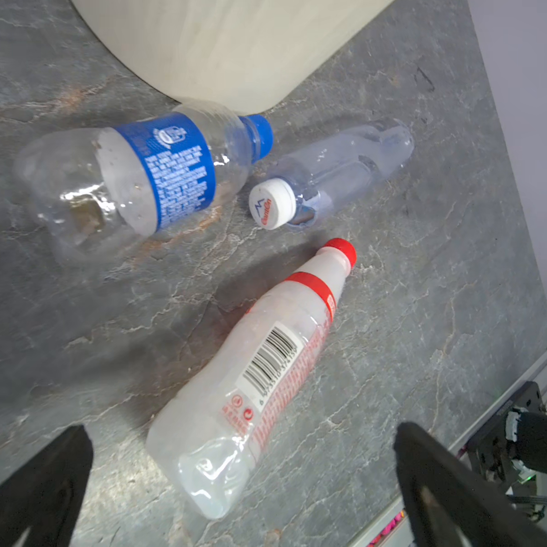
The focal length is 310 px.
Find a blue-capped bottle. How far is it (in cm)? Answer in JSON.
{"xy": [113, 183], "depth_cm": 14.4}
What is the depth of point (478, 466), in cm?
34.7
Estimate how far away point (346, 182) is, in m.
0.235
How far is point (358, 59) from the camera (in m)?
0.357
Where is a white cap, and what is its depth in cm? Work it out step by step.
Pixel: (271, 200)
Edge pixels: (251, 214), (293, 192)
Size in pixels = √((293 − 251)² + (214 − 192)²) = 47 px
Real size ≈ 3.4 cm
Distance from the camera = focal length × real size / size in pixels = 310 × 3.4 / 47 = 22.4 cm
